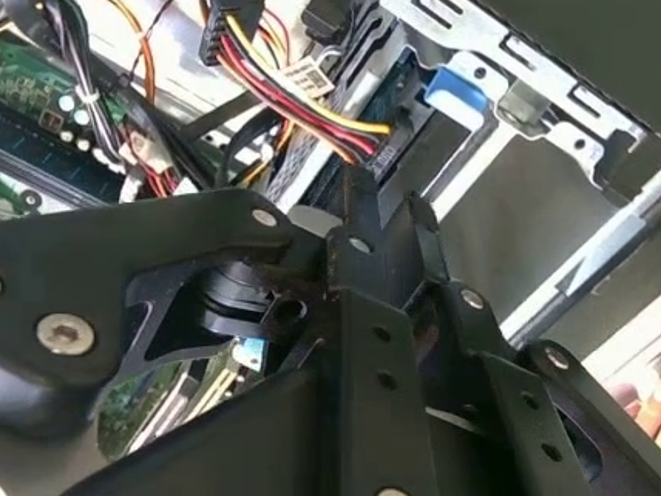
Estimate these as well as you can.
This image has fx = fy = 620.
[request] Which sits closer to the camera, the surface at (658, 349) or the surface at (343, 464), in this frame?
[reply] surface at (343, 464)
[request] Which sits closer to the camera, the surface at (405, 444) or the surface at (581, 263), in this frame?
[reply] surface at (405, 444)
[request] Which sits closer to the camera, the surface at (393, 125) or the surface at (47, 78), in this frame?
[reply] surface at (393, 125)
[request] the depth at the surface at (579, 13) in centimetres? Just the number.
[reply] 13.7
